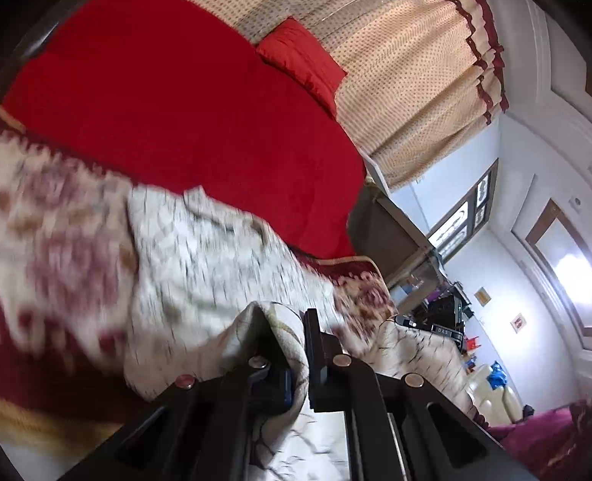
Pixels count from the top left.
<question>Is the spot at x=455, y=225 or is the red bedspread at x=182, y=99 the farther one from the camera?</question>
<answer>The spot at x=455, y=225</answer>
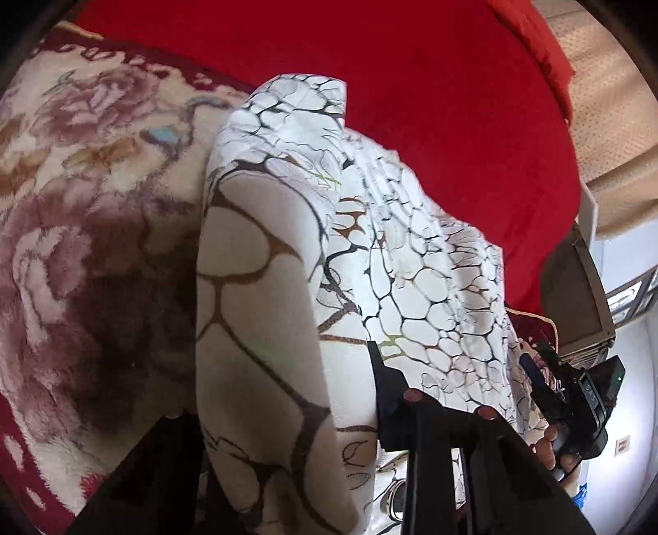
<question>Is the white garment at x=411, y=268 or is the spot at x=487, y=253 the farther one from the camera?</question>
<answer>The spot at x=487, y=253</answer>
